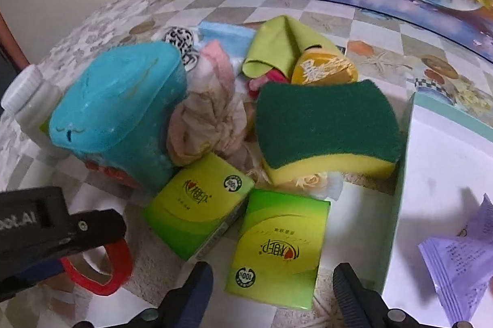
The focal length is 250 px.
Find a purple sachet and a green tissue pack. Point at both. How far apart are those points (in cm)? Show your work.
Purple sachet: at (462, 263), depth ≈ 10.7 cm
Green tissue pack: at (204, 197), depth ≈ 14.7 cm
Offset across the image ≈ 15.4 cm
Depth offset = 14.7 - 10.7 = 4.0 cm
Total distance = √(offset across the image² + depth offset²) = √(15.4² + 4.0²) = 15.9 cm
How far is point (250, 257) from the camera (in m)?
0.13
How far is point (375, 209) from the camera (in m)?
0.16
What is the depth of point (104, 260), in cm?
15.8
